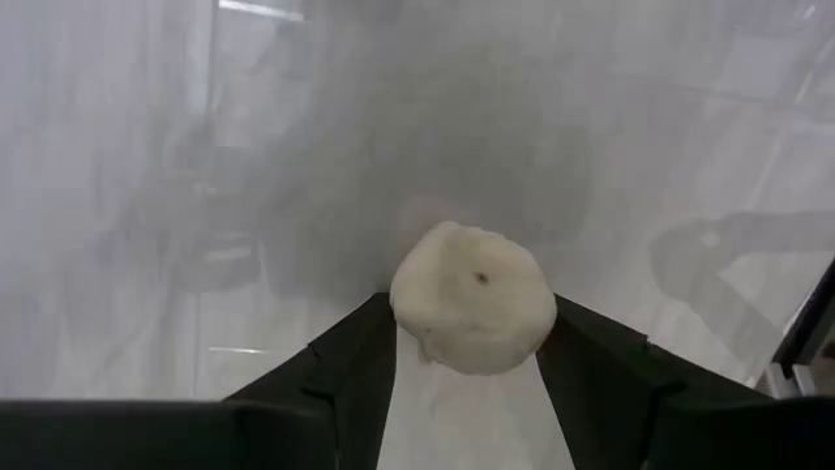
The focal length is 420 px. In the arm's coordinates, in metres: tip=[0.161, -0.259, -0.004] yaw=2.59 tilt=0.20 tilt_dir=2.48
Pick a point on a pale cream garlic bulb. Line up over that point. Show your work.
Pale cream garlic bulb: at (470, 294)
Spot straight below the gripper: (460, 313)
Offset right in the picture ≈ -0.004 m
Offset up in the picture ≈ 0.016 m
Picture right, in the arm's axes = (cos(yaw), sin(yaw)) = (cos(2.59), sin(2.59)) = (-0.852, 0.524)
Picture up, in the arm's axes = (-sin(yaw), cos(yaw)) = (-0.524, -0.852)
Move = offset right · picture right + offset up · picture up = -0.004 · (-0.852, 0.524) + 0.016 · (-0.524, -0.852) = (-0.005, -0.016) m
Target = tip + move = (0.161, -0.259) + (-0.005, -0.016) = (0.156, -0.275) m
Distance to move = √((-0.005)² + (-0.016)²) = 0.017 m
Already lined up (within 0.02 m)? 0.017 < 0.02, so yes
